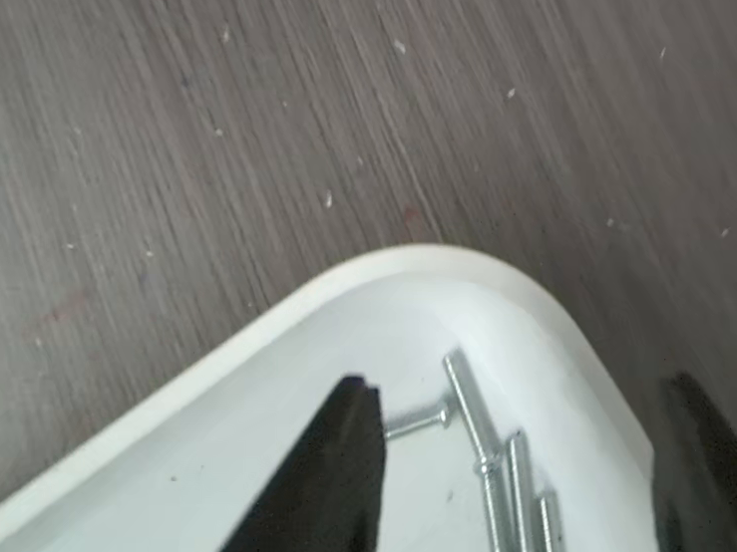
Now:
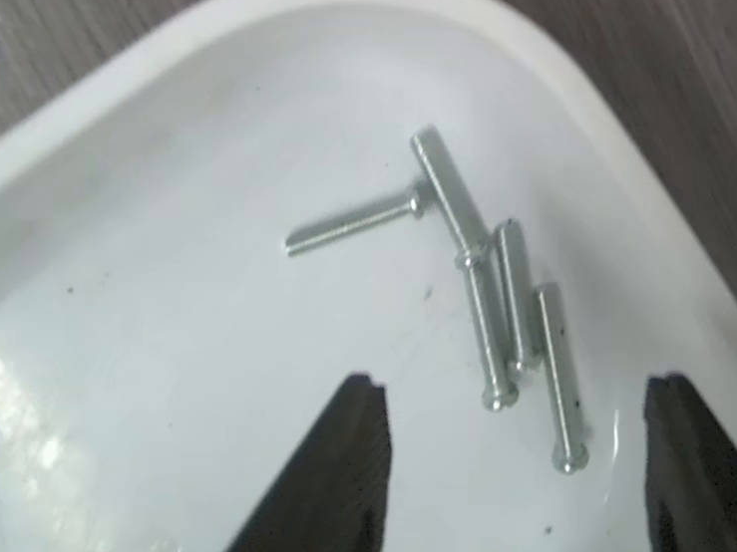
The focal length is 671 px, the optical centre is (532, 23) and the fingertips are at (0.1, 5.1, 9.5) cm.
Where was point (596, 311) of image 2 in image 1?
[588, 519]
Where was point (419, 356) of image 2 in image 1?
out of view
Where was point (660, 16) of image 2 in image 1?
[642, 258]
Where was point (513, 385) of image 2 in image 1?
out of view
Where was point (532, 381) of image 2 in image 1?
out of view
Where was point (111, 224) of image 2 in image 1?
[211, 423]
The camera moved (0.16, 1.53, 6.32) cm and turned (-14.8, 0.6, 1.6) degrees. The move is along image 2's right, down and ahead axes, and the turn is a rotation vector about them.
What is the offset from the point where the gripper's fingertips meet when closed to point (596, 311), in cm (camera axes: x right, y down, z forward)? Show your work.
Match in image 1: (588, 519)
Lens distortion: small, but non-square pixels can throw off triangulation
Depth ≈ 18.0 cm
Right of the camera ≈ 1.7 cm
Down from the camera ≈ 7.2 cm
Offset = (right, down, depth) − fingertips = (1.7, 7.2, 18.0) − (0.1, 5.1, 9.5) = (1.6, 2.1, 8.5) cm
Between the fingers? no
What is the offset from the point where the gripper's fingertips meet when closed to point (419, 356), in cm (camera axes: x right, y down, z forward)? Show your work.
Match in image 1: out of view, so can't triangulate
Depth ≈ 16.6 cm
Right of the camera ≈ -2.8 cm
Down from the camera ≈ 7.7 cm
Offset = (right, down, depth) − fingertips = (-2.8, 7.7, 16.6) − (0.1, 5.1, 9.5) = (-2.9, 2.6, 7.1) cm
Between the fingers? no
